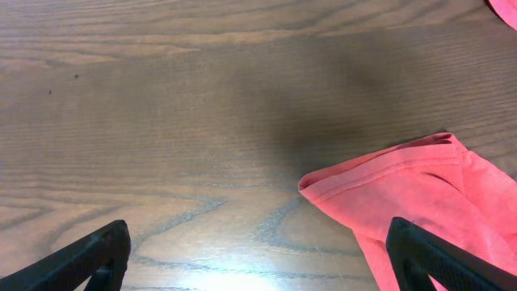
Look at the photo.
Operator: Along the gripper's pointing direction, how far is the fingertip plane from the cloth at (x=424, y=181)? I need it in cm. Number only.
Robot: 12.9
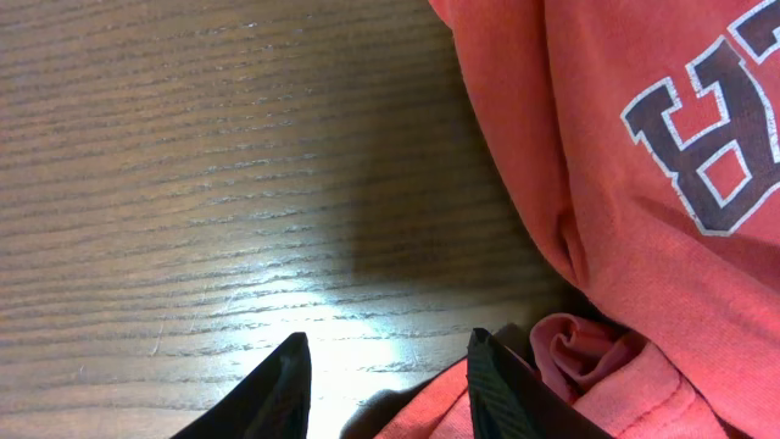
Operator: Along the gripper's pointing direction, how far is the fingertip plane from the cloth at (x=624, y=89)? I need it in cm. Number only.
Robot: 3.8
